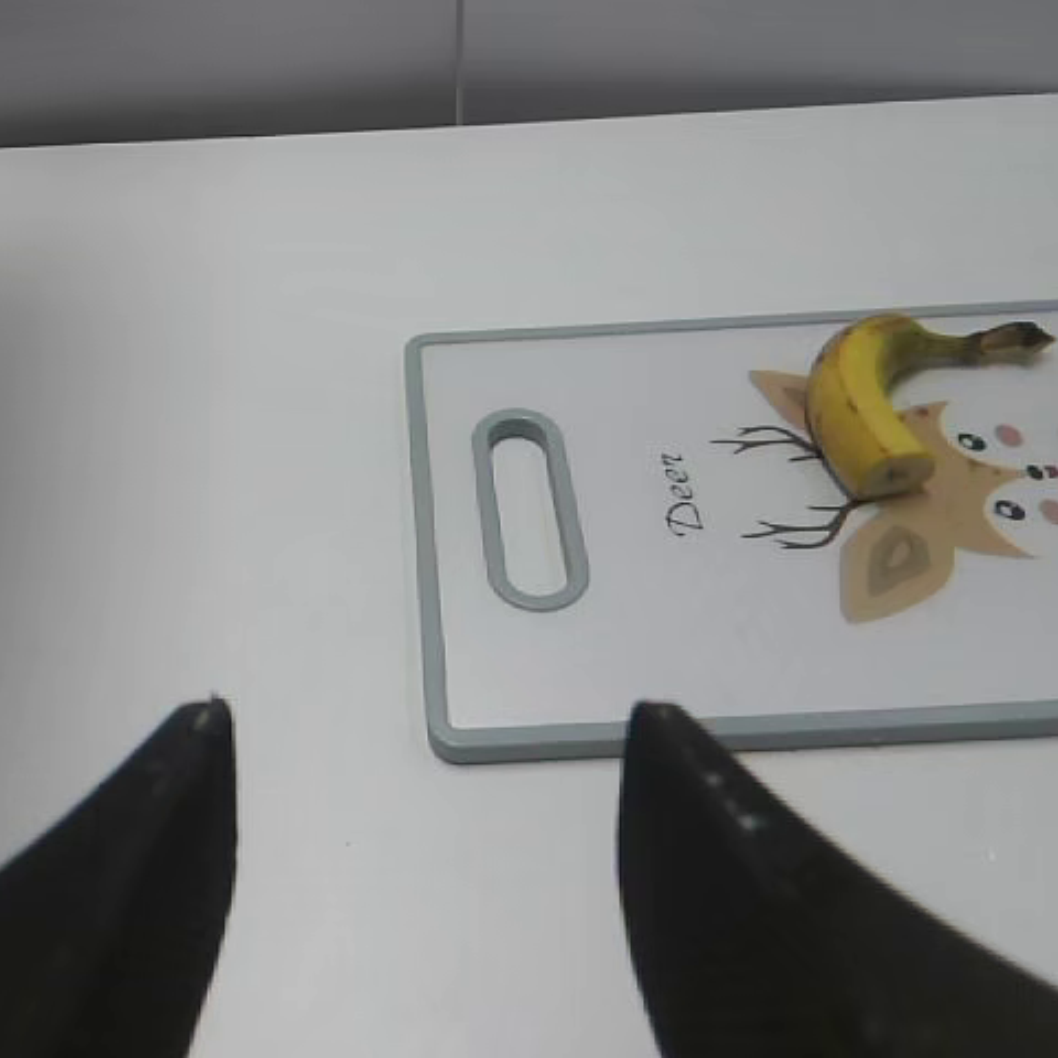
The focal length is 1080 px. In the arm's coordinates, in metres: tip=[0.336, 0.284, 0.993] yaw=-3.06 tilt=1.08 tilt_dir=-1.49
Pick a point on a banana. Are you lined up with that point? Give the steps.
Banana: pixel (876, 461)
Spot straight below the gripper: below the image
Gap right in the image ≈ 0.181 m
Gap up in the image ≈ 0.239 m
Image right, in the arm's axes = (cos(yaw), sin(yaw)) = (cos(-3.06), sin(-3.06)) = (-0.997, -0.082)
Image up, in the arm's axes = (-sin(yaw), cos(yaw)) = (0.082, -0.997)
Move = gap right × image right + gap up × image up = 0.181 × (-0.997, -0.082) + 0.239 × (0.082, -0.997) = (-0.161, -0.253) m
New position = tip + move = (0.336, 0.284) + (-0.161, -0.253) = (0.175, 0.031) m
Length of the move = √((-0.161)² + (-0.253)²) = 0.300 m
Lined up (within 0.02 m)? 0.300 ≥ 0.02, so no
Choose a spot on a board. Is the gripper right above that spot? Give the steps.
Board: pixel (699, 567)
Spot straight below the gripper: below the image
Gap right in the image ≈ 0.113 m
Gap up in the image ≈ 0.208 m
Image right, in the arm's axes = (cos(yaw), sin(yaw)) = (cos(-3.06), sin(-3.06)) = (-0.997, -0.082)
Image up, in the arm's axes = (-sin(yaw), cos(yaw)) = (0.082, -0.997)
Move = gap right × image right + gap up × image up = 0.113 × (-0.997, -0.082) + 0.208 × (0.082, -0.997) = (-0.096, -0.217) m
New position = tip + move = (0.336, 0.284) + (-0.096, -0.217) = (0.240, 0.067) m
Length of the move = √((-0.096)² + (-0.217)²) = 0.237 m
Lined up (within 0.02 m)? 0.237 ≥ 0.02, so no
